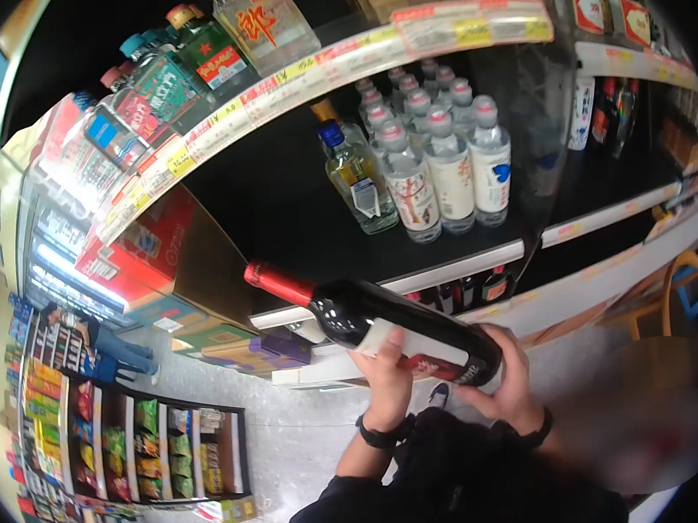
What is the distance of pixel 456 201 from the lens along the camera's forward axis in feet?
1.215

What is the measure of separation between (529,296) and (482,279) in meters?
0.208

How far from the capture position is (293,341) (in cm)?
69.8

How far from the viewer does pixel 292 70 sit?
0.491 ft

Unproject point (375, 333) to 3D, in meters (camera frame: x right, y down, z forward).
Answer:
(0.025, 0.066, 0.239)

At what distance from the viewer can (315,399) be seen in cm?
156.8

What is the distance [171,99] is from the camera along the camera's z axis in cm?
22.0

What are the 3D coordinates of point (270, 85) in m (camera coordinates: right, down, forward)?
(-0.055, -0.127, 0.157)

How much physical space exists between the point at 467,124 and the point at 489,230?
0.217 metres

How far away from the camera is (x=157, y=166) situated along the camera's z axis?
7.54 inches

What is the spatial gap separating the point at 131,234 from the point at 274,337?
1.403 ft

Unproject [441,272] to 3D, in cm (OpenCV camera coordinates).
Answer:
(14.9, 1.8, 41.5)

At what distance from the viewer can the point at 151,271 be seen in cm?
35.2

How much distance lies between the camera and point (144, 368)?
2349 millimetres

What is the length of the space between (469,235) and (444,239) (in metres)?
0.050

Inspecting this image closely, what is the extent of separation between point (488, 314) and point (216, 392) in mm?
2165

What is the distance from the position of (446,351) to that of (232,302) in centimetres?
44.7

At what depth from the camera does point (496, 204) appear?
0.368m
